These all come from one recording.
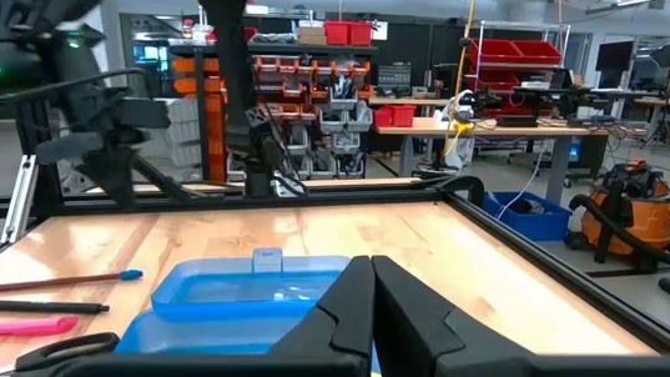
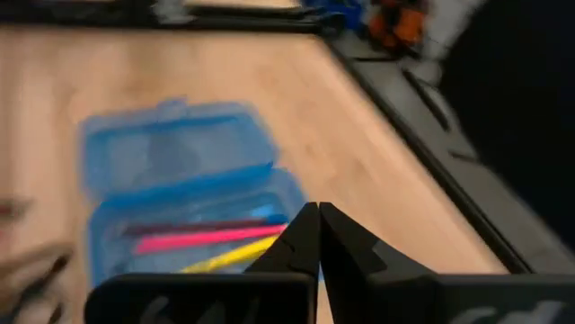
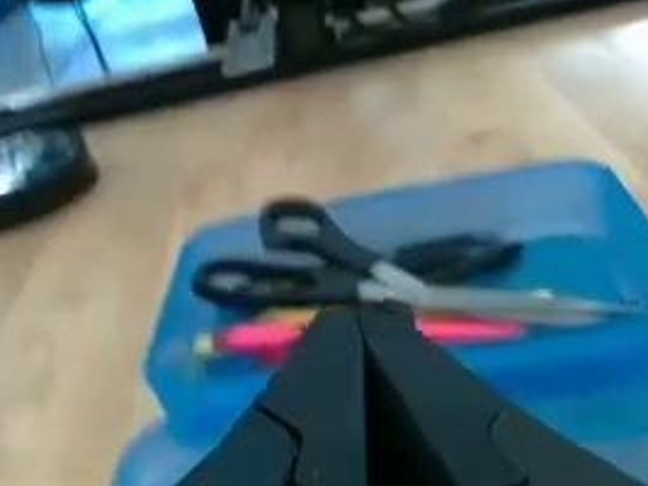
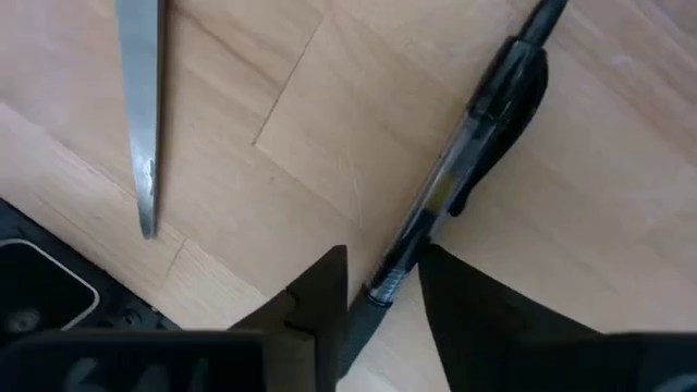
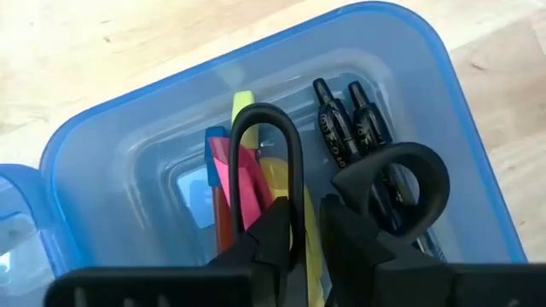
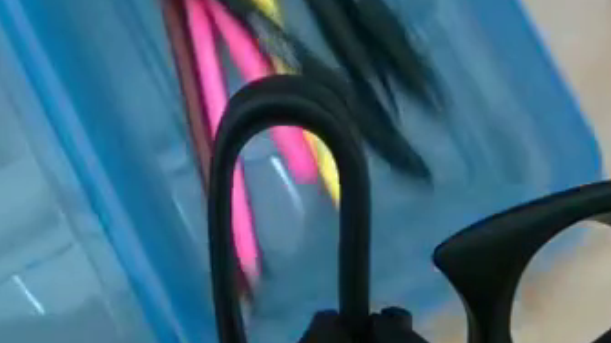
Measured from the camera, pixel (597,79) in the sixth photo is 0.7 feet away.
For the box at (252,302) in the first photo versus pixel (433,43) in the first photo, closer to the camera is the box at (252,302) in the first photo.
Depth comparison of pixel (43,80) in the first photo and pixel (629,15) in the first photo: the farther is pixel (629,15) in the first photo.
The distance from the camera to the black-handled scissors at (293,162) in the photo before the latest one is 0.3 feet.
